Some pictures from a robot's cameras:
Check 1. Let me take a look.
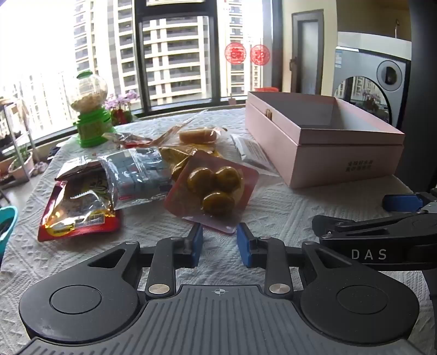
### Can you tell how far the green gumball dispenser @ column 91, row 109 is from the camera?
The z-distance from the camera to the green gumball dispenser @ column 91, row 109 is 319 mm.

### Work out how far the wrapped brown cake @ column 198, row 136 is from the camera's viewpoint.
The estimated depth of the wrapped brown cake @ column 198, row 136 from the camera is 296 mm.

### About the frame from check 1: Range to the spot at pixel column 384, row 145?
Relative to the camera, the spot at pixel column 384, row 145 sits at a depth of 198 mm.

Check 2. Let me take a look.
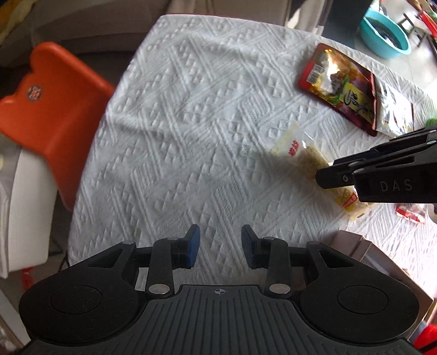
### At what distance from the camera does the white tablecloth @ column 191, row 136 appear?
The photo places the white tablecloth @ column 191, row 136 at a depth of 228 mm.

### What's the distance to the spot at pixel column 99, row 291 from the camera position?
The camera sees the spot at pixel column 99, row 291 at a depth of 53 mm.

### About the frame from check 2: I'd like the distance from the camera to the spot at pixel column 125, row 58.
Seen from the camera, the spot at pixel column 125, row 58 lies at a depth of 809 mm.

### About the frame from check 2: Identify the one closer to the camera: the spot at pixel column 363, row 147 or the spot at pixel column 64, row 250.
Between the spot at pixel column 64, row 250 and the spot at pixel column 363, row 147, the nearer to the camera turns out to be the spot at pixel column 363, row 147.

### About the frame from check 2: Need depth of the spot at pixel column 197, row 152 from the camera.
The range from the camera to the spot at pixel column 197, row 152 is 227 mm.

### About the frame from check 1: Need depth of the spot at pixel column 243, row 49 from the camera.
The z-distance from the camera to the spot at pixel column 243, row 49 is 1698 mm.

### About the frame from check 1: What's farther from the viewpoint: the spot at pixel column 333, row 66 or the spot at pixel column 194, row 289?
Of the two, the spot at pixel column 333, row 66 and the spot at pixel column 194, row 289, the farther is the spot at pixel column 333, row 66.

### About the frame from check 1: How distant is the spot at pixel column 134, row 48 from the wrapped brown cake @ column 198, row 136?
Taking depth into account, the wrapped brown cake @ column 198, row 136 and the spot at pixel column 134, row 48 are 1694 mm apart.

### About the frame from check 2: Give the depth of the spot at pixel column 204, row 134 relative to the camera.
The spot at pixel column 204, row 134 is at a depth of 227 mm.

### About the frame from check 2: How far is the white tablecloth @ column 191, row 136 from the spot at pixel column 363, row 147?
The distance separating the white tablecloth @ column 191, row 136 and the spot at pixel column 363, row 147 is roughly 213 mm.

